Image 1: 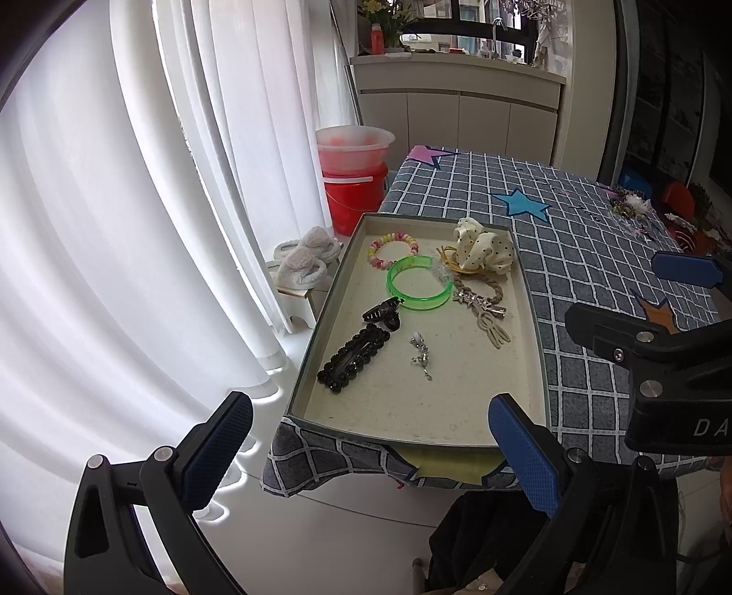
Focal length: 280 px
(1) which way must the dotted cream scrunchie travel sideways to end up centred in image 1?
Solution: Left
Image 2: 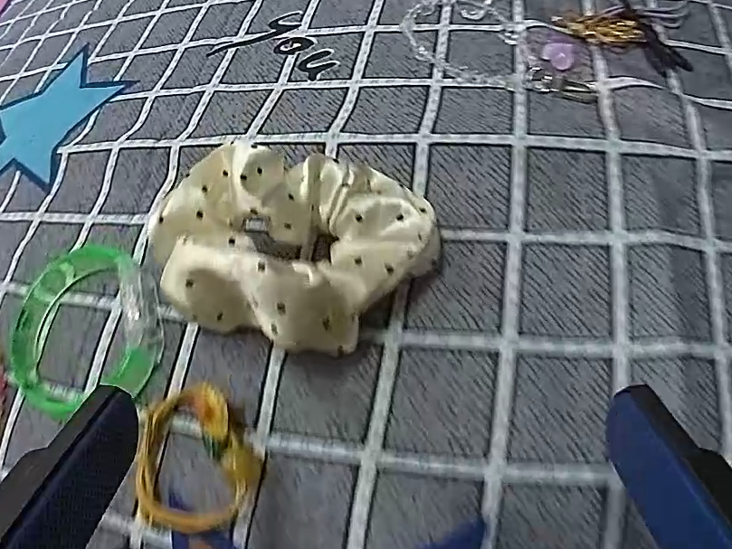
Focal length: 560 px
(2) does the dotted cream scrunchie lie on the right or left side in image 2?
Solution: Left
